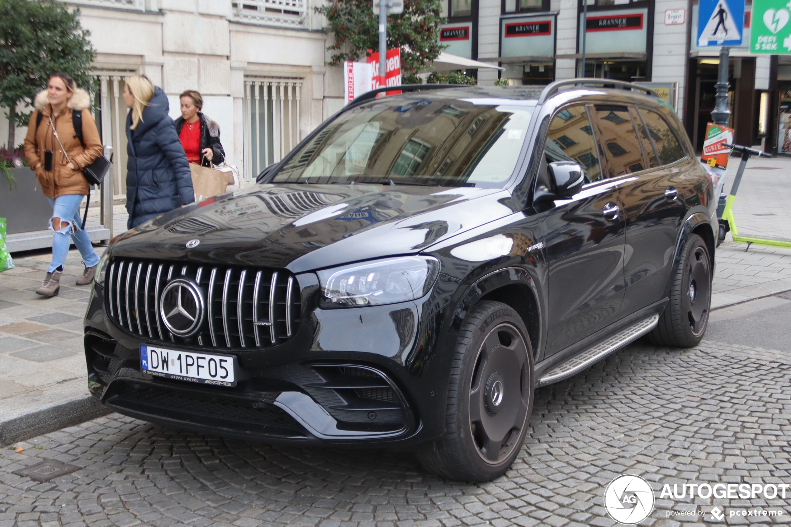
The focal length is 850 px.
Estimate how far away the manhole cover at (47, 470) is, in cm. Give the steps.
Opposite edges: (12, 472), (81, 468)
Real size ≈ 31.1 cm
Size in pixels = sqrt((81 - 12)^2 + (472 - 468)^2) = 69 px
Depth = focal length * real size / size in pixels = 850 * 31.1 / 69 = 383.1 cm
